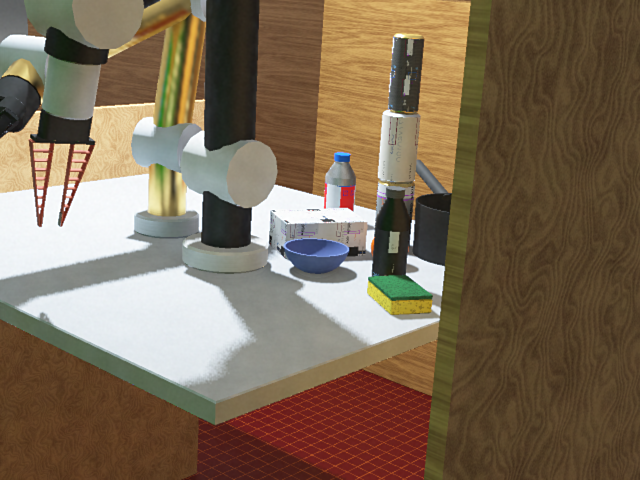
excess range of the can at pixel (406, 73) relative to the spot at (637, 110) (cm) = 67
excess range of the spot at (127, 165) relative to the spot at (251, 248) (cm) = 63
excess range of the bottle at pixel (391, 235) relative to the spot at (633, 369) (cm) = 35
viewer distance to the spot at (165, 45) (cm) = 177
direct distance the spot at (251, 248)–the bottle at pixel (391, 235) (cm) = 23
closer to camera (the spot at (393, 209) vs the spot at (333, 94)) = spot at (393, 209)
